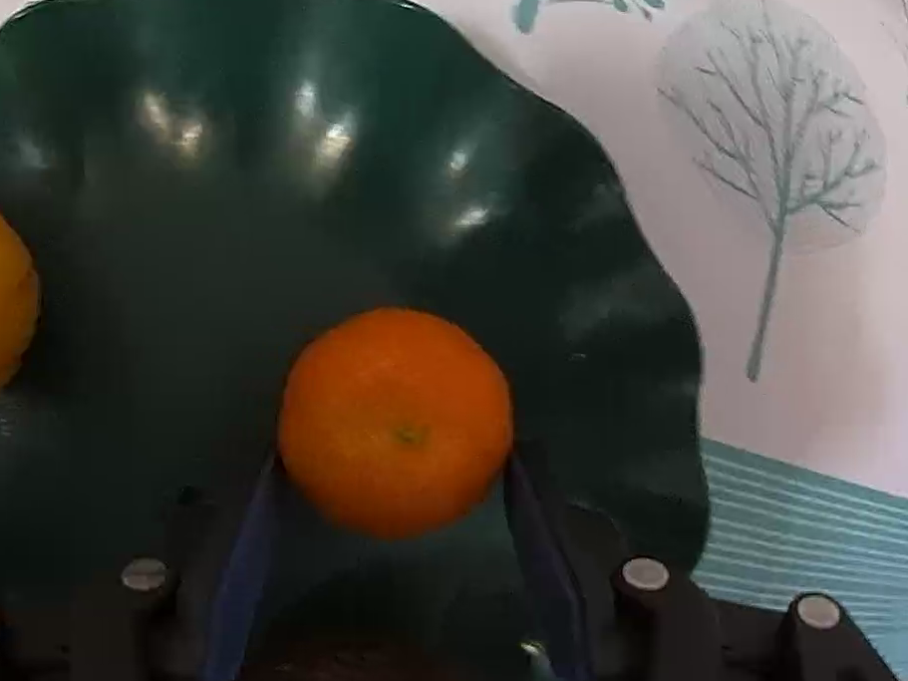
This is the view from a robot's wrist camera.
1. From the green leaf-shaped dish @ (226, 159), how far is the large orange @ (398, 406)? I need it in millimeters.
70 millimeters
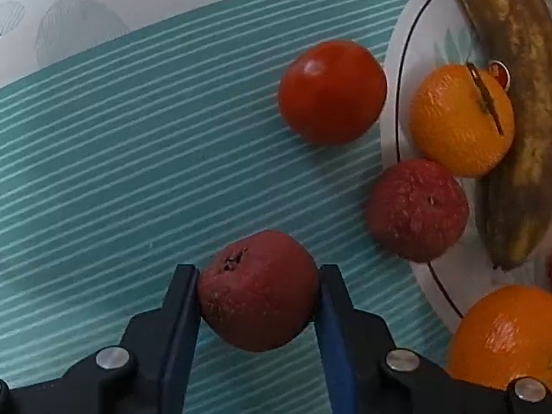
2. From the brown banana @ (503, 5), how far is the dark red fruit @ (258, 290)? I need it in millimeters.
145 millimeters
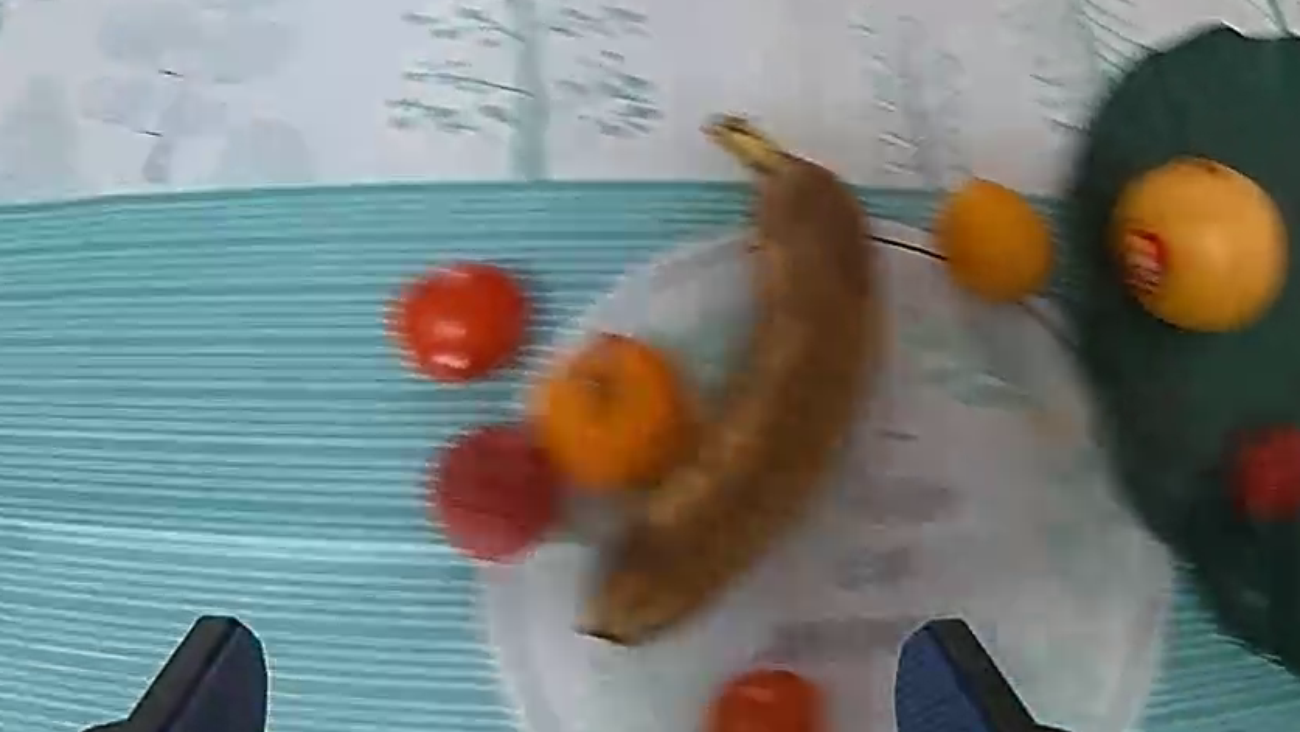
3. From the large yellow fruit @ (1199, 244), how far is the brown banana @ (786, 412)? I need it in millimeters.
135 millimeters
